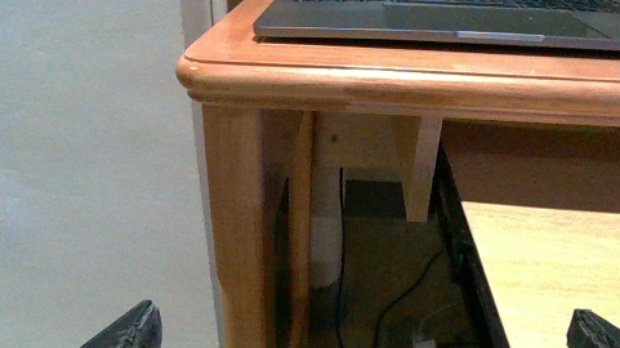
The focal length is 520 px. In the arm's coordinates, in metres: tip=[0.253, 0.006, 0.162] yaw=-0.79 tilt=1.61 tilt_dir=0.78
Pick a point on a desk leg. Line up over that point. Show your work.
Desk leg: pixel (248, 143)
Where the gripper would land: below the image
Gap right in the image ≈ -0.049 m
Gap up in the image ≈ 0.225 m
Image right, in the arm's axes = (cos(yaw), sin(yaw)) = (cos(-0.79), sin(-0.79)) = (0.704, -0.710)
Image up, in the arm's axes = (-sin(yaw), cos(yaw)) = (0.710, 0.704)
Move = gap right × image right + gap up × image up = -0.049 × (0.704, -0.710) + 0.225 × (0.710, 0.704) = (0.125, 0.193) m
New position = tip + move = (0.253, 0.006) + (0.125, 0.193) = (0.378, 0.199) m
Distance to move = √(0.125² + 0.193²) = 0.230 m
Lined up already (within 0.02 m)? 0.230 ≥ 0.02, so no
